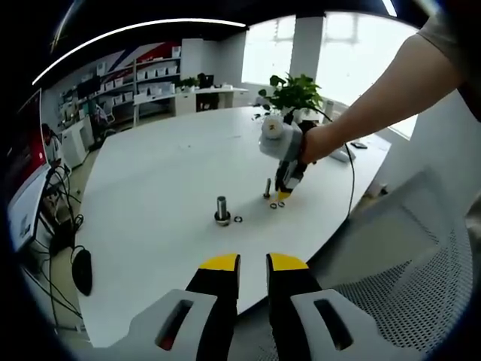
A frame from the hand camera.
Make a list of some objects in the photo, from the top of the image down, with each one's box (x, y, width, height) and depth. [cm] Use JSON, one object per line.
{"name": "computer monitor", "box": [198, 73, 15, 16], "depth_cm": 320.5}
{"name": "green potted plant", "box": [255, 74, 67, 48], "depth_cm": 85.6}
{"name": "white cabinet", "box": [173, 93, 23, 23], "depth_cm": 263.0}
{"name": "white desk", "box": [77, 108, 313, 239], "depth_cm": 38.2}
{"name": "metal bolt", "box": [214, 196, 17, 30], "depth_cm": 32.6}

